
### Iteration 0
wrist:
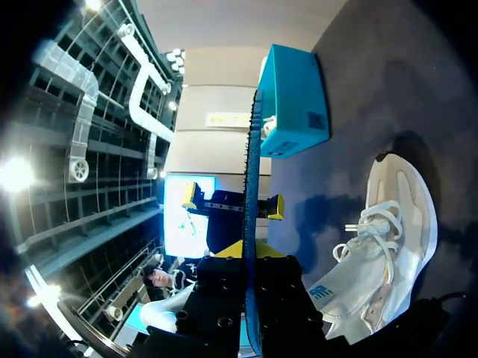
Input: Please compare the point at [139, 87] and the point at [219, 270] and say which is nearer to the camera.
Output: the point at [219, 270]
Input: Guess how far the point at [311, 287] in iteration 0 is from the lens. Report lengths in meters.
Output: 0.12 m
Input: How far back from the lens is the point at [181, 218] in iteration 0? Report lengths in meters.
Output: 1.70 m

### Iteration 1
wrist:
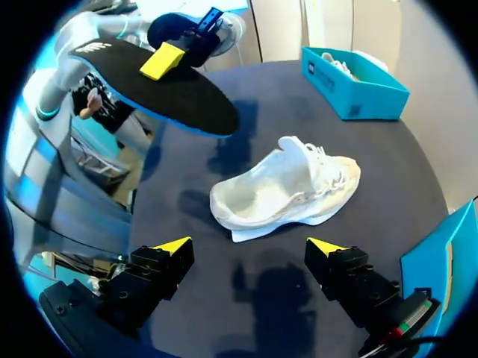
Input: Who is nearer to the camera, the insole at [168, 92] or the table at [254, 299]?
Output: the insole
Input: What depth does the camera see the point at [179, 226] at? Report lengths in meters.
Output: 0.31 m
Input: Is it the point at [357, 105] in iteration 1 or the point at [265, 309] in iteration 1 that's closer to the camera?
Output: the point at [265, 309] in iteration 1
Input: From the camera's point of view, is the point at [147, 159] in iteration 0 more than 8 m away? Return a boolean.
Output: false

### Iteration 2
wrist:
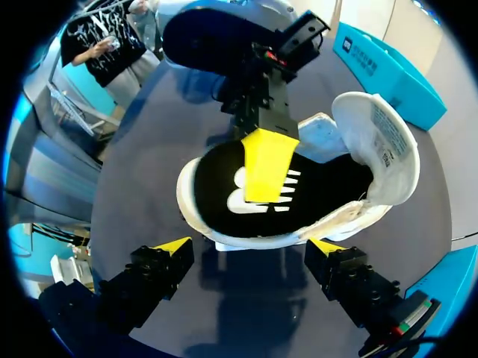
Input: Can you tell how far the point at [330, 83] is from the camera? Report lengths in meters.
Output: 0.28 m
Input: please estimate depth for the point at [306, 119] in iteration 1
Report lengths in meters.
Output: 0.41 m
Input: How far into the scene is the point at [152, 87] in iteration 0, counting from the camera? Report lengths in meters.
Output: 4.70 m
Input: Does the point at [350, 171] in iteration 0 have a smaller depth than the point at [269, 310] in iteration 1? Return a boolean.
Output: false
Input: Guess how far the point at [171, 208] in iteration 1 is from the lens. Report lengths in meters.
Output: 0.34 m
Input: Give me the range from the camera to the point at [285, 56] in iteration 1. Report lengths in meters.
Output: 1.35 m
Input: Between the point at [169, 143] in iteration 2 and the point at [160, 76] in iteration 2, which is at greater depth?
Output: the point at [160, 76] in iteration 2
